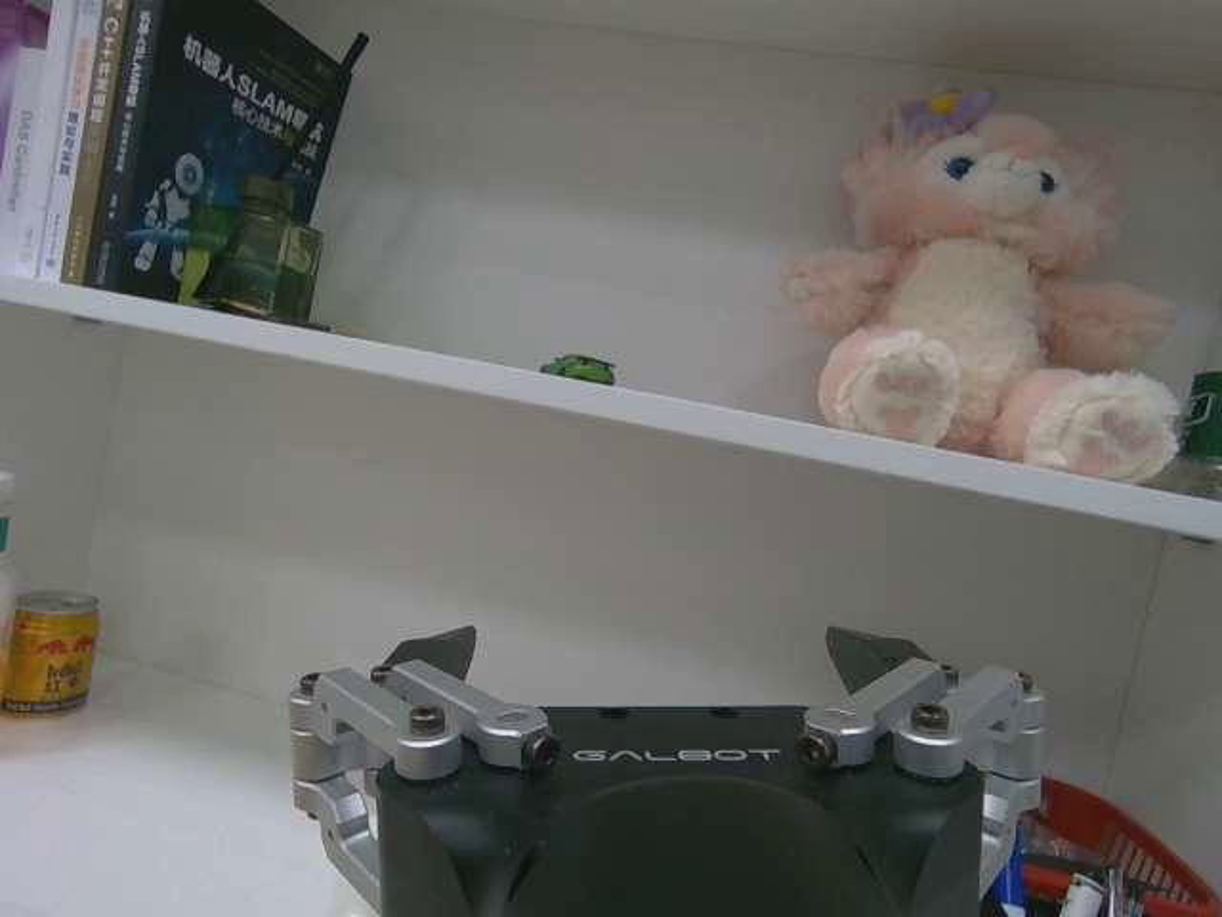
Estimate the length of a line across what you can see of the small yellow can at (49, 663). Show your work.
True span ≈ 9.8 cm
Opposite edges: (42, 711), (60, 590)
Apparent span = √((60 - 42)² + (711 - 590)²) = 122 px
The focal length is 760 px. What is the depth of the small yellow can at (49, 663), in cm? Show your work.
Distance = focal length · true span / apparent span = 760 · 9.8 / 122 = 61.0 cm
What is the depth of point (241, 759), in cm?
60.9
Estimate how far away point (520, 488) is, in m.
0.681
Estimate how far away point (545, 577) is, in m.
0.679
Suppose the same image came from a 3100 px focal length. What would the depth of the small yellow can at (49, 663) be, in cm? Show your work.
Distance = focal length · true span / apparent span = 3100 · 9.8 / 122 = 249.0 cm
